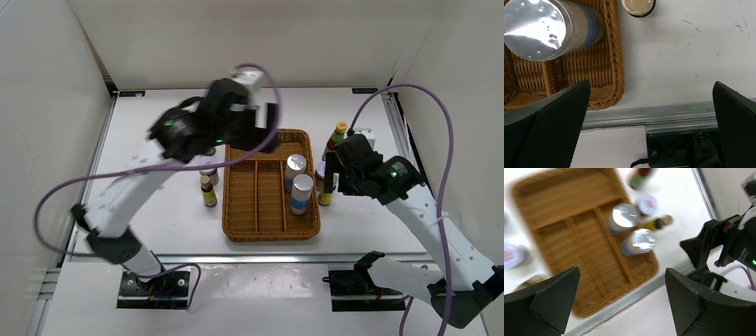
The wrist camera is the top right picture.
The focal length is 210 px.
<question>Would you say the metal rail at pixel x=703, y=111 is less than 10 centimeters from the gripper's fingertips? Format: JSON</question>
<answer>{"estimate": false}</answer>
